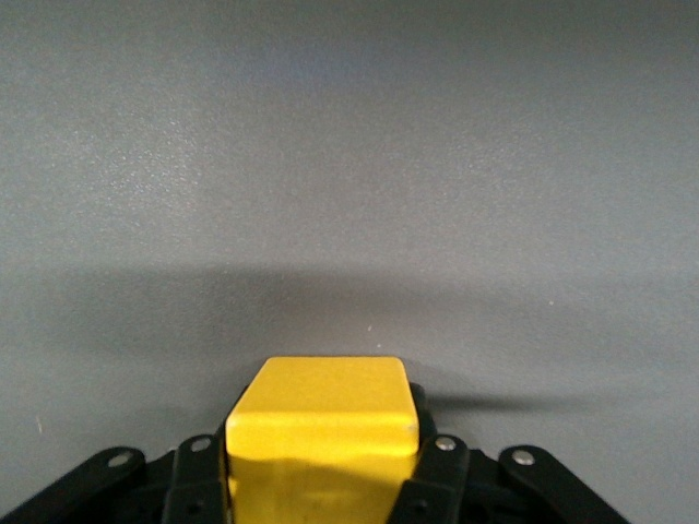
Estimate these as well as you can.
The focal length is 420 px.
- Say the depth of the yellow block at (x=319, y=438).
[A] 15 inches [B] 8 inches [C] 30 inches [D] 4 inches
- D
- Check if the spot at pixel (x=347, y=174) is closer to camera than the spot at pixel (x=233, y=452).
[A] Yes [B] No
- B
- Between the spot at pixel (x=31, y=413) and the yellow block at (x=319, y=438), what's the distance?
[A] 9 inches [B] 5 inches
- B
- Let me know the depth of the spot at pixel (x=664, y=140).
[A] 6 inches [B] 10 inches
- A
- Compute the depth of the spot at pixel (x=47, y=317) in camera coordinates.
[A] 3 inches [B] 6 inches [C] 12 inches
- B
